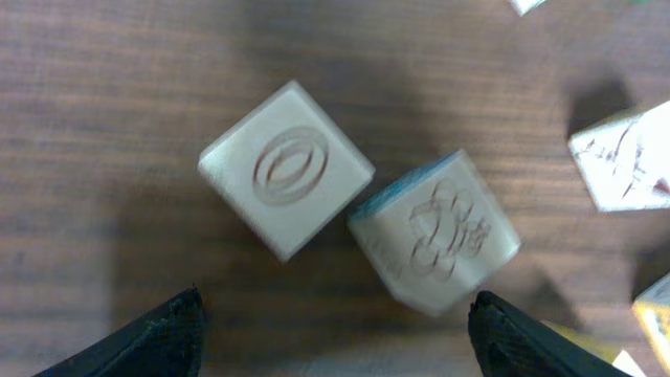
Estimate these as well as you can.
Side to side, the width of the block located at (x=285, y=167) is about 31 millimeters.
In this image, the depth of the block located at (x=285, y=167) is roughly 79 millimeters.
